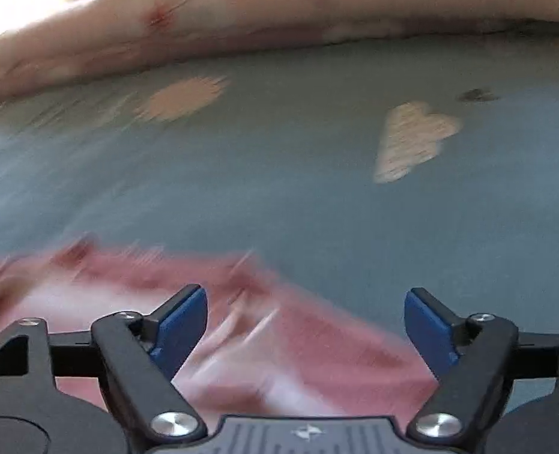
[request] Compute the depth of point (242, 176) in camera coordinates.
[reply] 0.416 metres
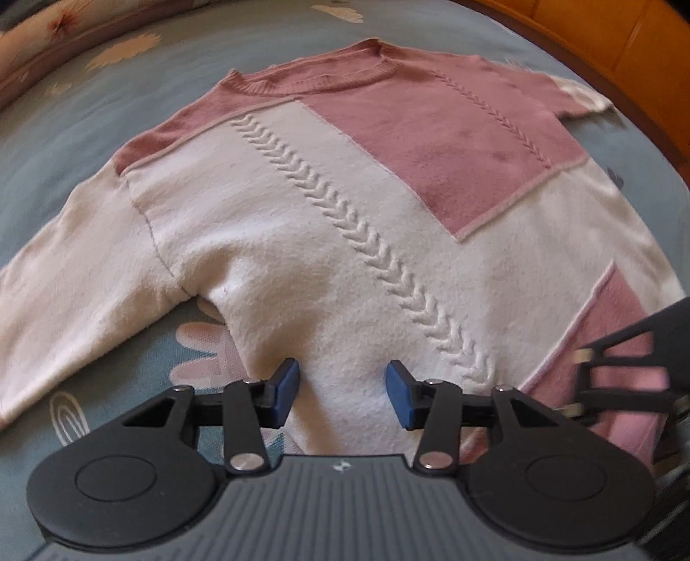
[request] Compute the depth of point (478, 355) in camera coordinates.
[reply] 0.170 metres
